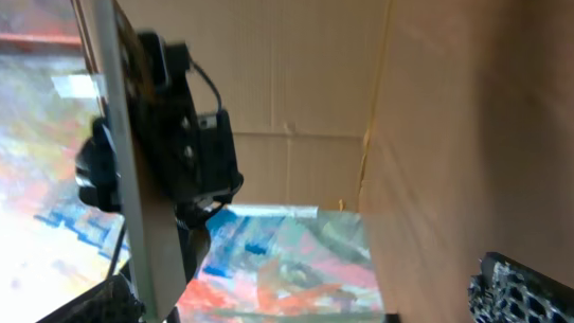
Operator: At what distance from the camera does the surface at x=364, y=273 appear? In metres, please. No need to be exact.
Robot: 1.01 metres
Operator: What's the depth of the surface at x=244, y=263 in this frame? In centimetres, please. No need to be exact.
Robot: 101 centimetres
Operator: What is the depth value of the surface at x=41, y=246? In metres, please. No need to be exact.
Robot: 0.99 metres
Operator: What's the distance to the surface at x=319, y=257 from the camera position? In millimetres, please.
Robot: 986 millimetres
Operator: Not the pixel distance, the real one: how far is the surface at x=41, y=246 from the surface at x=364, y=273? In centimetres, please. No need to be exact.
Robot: 94 centimetres
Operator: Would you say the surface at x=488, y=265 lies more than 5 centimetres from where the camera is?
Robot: yes
